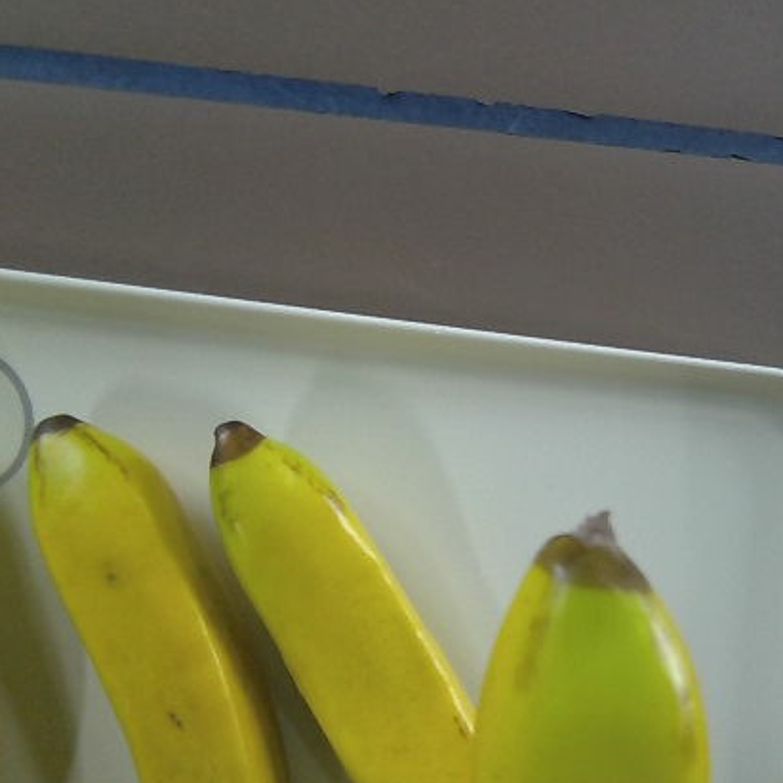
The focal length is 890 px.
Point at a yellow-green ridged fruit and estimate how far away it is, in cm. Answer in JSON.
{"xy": [591, 742], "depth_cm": 12.1}
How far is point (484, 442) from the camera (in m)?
0.273
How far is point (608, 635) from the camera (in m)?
0.126
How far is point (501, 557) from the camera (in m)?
0.273
